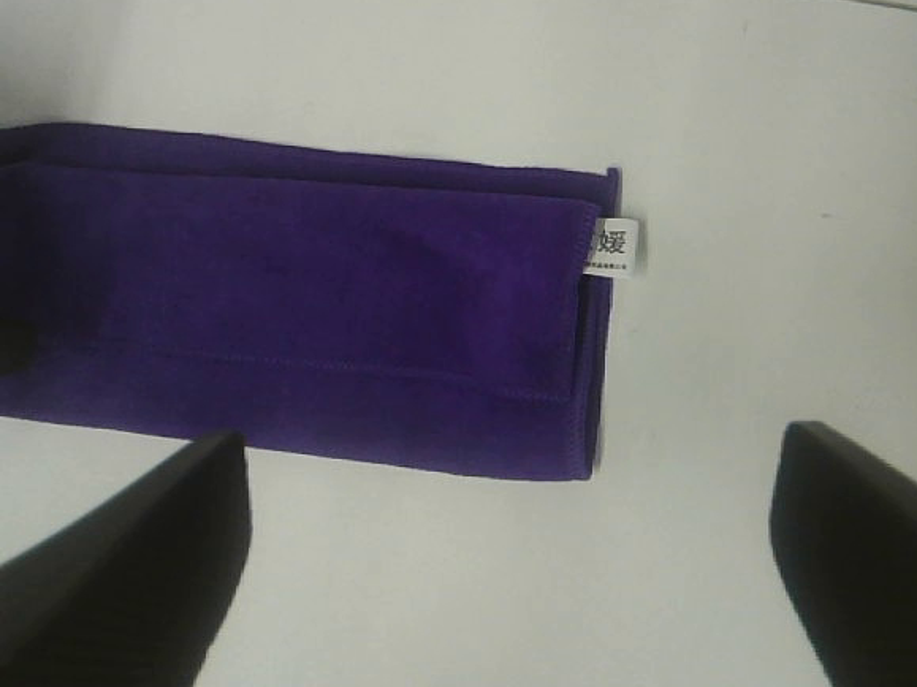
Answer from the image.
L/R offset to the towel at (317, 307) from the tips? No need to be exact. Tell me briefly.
7 cm to the left, more or less.
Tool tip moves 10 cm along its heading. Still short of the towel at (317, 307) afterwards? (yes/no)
Yes.
